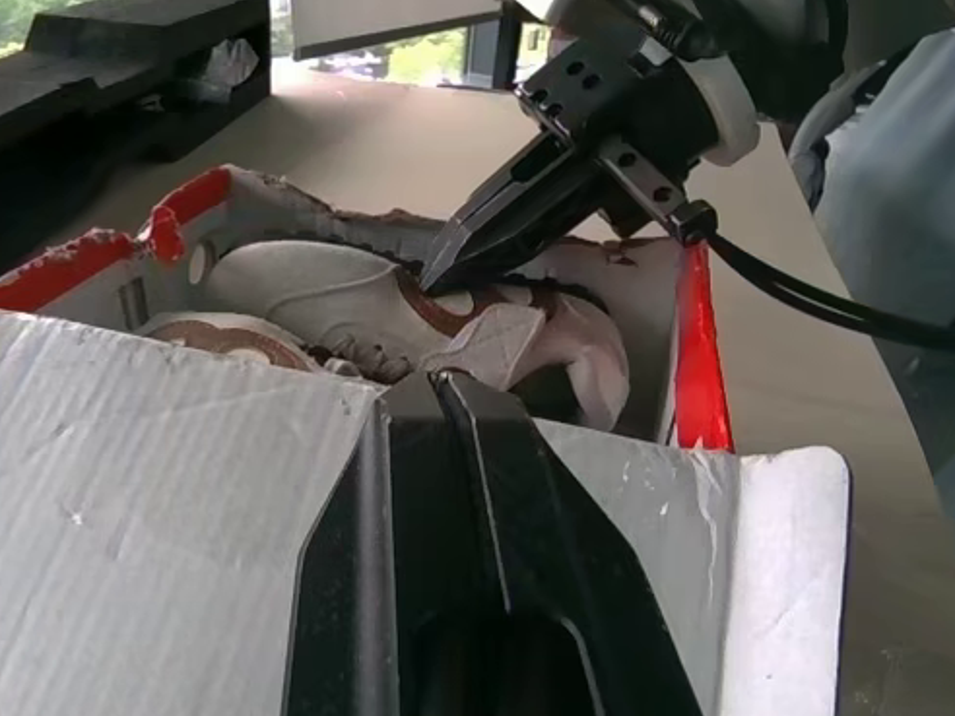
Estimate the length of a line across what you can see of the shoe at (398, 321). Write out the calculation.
Physical size ~ 14.3 cm
Edge pixels: (203, 279), (628, 371)
Size in pixels = sqrt((628 - 203)**2 + (371 - 279)**2) = 435 px
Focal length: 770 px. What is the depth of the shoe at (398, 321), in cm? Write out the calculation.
Depth = focal length * physical size / size in pixels = 770 * 14.3 / 435 = 25.3 cm
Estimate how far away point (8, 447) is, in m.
0.14
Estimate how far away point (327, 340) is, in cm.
25.0
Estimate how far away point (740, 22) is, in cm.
21.5
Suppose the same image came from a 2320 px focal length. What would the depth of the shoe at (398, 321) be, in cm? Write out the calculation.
Depth = focal length * physical size / size in pixels = 2320 * 14.3 / 435 = 76.3 cm
